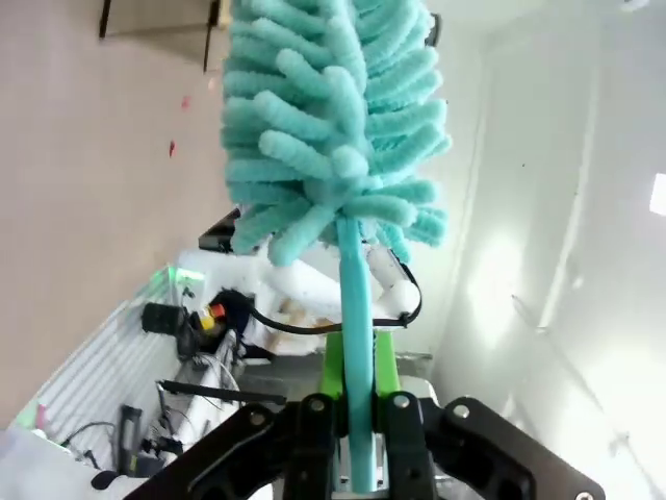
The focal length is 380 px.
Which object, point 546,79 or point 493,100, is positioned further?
point 493,100

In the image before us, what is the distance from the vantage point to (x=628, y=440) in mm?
1238

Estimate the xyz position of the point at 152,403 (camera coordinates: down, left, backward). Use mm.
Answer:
(399, 495, -888)

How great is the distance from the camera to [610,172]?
1.657 meters

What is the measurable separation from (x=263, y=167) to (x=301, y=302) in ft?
3.018

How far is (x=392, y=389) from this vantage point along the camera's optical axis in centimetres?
11.4

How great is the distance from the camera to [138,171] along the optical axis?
0.513 metres

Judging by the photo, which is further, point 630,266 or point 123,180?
point 630,266

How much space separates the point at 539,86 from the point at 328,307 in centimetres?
250.8

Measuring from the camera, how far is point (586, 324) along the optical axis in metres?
1.797

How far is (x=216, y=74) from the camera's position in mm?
801

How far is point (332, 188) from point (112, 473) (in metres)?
0.459

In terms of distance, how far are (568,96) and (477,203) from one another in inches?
67.51

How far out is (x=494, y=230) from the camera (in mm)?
3171

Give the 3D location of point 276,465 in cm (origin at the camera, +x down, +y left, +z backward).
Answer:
(6.1, 1.7, -9.8)

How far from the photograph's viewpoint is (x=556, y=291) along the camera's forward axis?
2.140 meters

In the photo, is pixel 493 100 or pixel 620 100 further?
pixel 493 100

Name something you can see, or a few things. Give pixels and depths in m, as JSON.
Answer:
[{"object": "teal fluffy duster", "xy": [333, 125], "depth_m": 0.122}]
